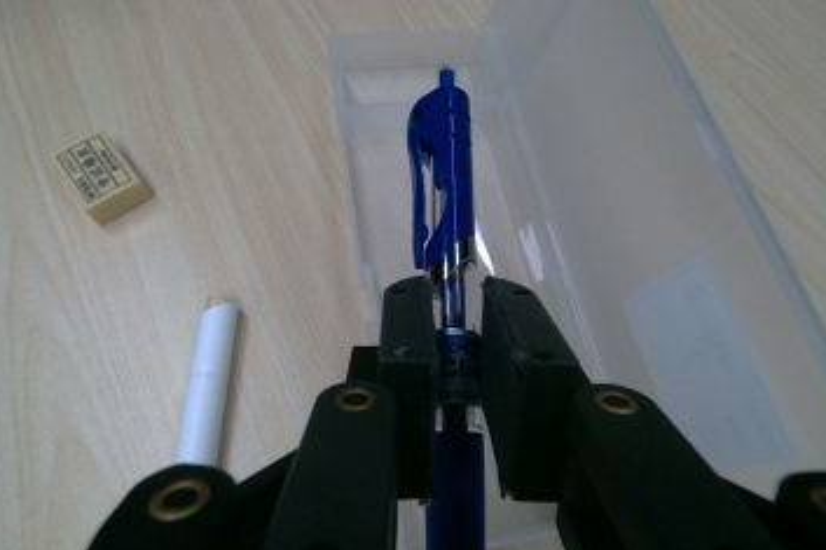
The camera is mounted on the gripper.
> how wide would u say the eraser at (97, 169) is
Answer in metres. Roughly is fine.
0.02 m
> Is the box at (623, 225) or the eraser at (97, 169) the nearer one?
the box
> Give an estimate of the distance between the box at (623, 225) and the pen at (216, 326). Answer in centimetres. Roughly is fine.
14 cm
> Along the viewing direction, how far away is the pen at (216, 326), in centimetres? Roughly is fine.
17 cm
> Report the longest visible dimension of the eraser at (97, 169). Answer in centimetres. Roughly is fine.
3 cm
